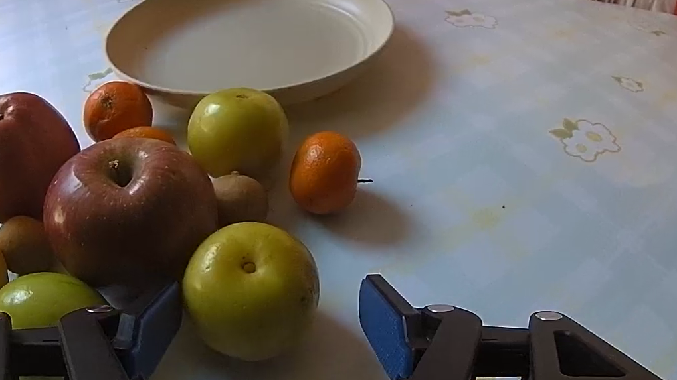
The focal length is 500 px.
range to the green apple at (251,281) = 12.3 cm.
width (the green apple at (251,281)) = 3.6 cm.
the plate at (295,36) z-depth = 34.4 cm.
